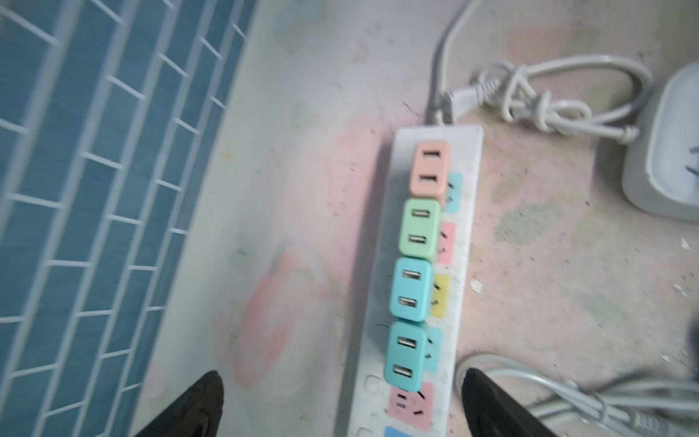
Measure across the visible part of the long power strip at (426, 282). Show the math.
Actual span ≈ 7.8 cm
Edges: (372, 275), (464, 287)
Span in pixels = √((464 - 372)² + (287 - 275)²) = 93 px
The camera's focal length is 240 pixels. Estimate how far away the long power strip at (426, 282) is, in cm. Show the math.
Distance = focal length × actual span / span in pixels = 240 × 7.8 / 93 = 20.1 cm
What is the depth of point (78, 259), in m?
0.29
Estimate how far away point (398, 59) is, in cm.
28.9
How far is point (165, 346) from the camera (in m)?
0.37
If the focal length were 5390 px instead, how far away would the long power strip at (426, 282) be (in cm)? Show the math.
Distance = focal length × actual span / span in pixels = 5390 × 7.8 / 93 = 452.1 cm
